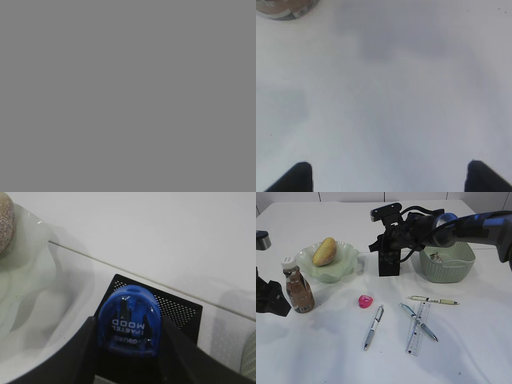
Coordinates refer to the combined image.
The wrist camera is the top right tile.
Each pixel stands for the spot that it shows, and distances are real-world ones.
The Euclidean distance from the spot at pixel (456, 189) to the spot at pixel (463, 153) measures 1.2 inches.
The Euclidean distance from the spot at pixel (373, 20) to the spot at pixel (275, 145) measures 5.1 inches.
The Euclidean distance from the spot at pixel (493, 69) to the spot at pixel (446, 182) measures 4.1 inches.
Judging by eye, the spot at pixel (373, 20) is 10.4 inches from the camera.
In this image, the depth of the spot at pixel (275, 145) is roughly 10.1 inches.
